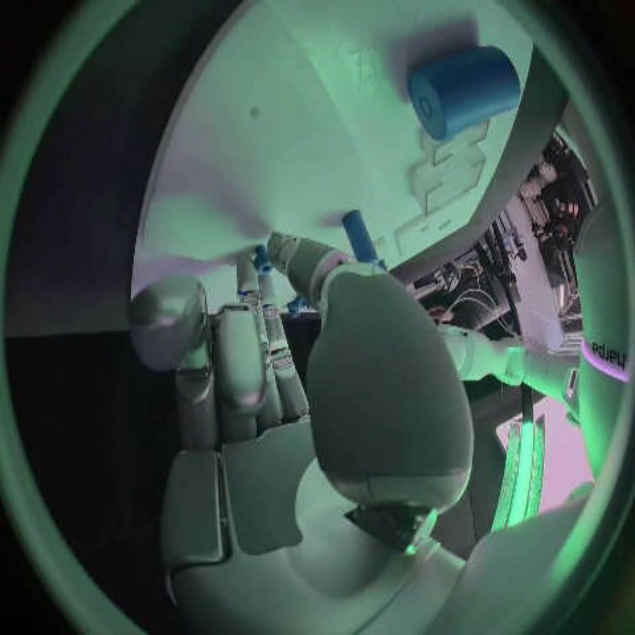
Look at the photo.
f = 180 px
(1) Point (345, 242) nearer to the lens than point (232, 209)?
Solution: No
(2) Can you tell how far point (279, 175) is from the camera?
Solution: 3.6 inches
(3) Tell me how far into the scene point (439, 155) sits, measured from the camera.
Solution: 3.5 inches
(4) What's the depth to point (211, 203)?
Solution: 3.4 inches
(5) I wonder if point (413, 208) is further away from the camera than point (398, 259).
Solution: No
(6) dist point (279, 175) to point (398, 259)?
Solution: 10.8 inches
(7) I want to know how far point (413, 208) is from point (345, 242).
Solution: 3.3 inches
